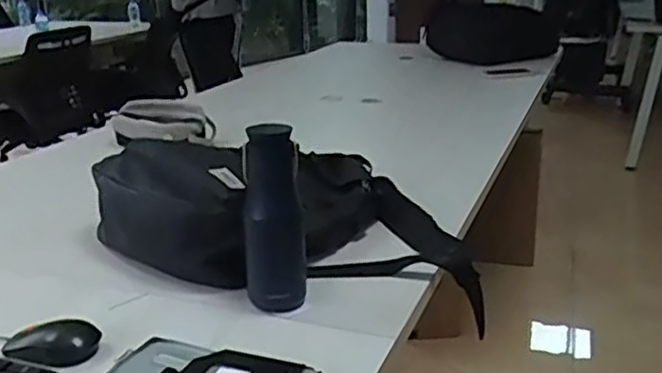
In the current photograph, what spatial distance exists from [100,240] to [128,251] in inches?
3.64

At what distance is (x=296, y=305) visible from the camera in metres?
0.84

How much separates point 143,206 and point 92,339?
0.23 m

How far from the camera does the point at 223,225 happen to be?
0.91 metres

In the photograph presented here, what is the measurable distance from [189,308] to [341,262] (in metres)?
0.23

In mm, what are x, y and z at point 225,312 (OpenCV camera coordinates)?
(-129, 154, 845)

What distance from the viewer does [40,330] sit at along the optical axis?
0.80 metres

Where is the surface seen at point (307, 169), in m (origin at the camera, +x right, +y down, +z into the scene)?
(-0.042, -0.031, 1.265)

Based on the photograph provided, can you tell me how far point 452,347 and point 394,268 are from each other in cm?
120.5

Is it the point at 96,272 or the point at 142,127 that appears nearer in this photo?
the point at 96,272

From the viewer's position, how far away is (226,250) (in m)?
0.89

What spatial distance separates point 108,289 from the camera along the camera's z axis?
0.92 metres

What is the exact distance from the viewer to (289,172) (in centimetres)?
81.7

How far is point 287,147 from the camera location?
81.1 centimetres

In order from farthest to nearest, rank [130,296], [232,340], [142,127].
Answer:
[142,127] > [130,296] > [232,340]

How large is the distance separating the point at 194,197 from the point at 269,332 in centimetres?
22.3

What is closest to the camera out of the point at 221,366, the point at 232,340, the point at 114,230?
the point at 221,366

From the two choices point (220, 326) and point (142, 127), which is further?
point (142, 127)

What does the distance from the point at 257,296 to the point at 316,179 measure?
0.43 meters

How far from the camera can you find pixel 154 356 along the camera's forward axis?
750 mm

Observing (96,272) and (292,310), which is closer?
(292,310)

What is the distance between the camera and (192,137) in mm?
1642

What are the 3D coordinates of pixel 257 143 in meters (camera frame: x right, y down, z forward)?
(-0.084, -0.050, 0.795)
